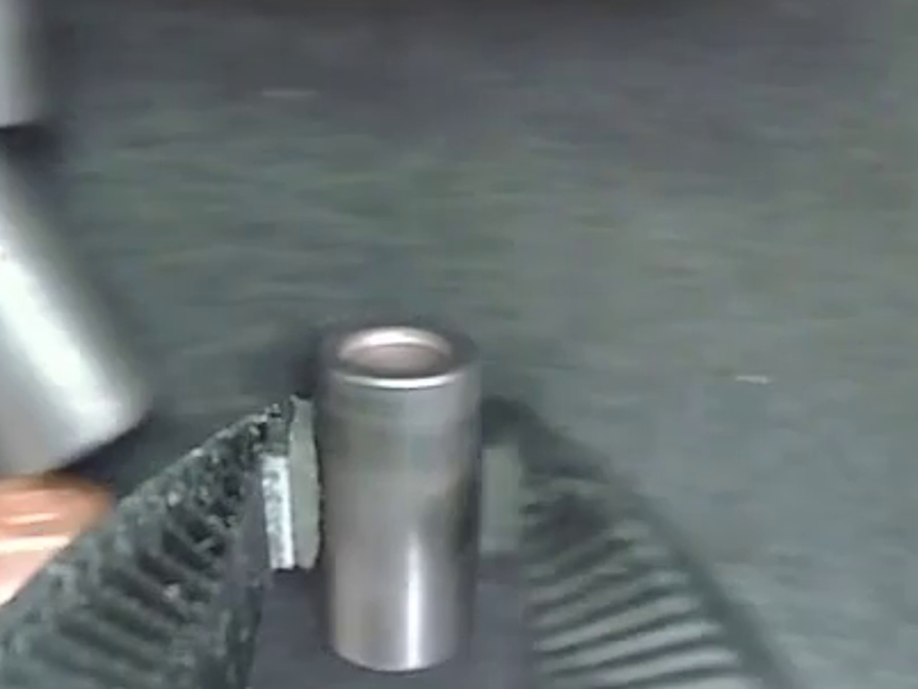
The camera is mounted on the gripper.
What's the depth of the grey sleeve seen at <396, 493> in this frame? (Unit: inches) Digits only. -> 4.2
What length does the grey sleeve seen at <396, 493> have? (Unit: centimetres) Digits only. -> 3.9
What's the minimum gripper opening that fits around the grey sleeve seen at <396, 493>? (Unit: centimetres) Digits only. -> 1.6
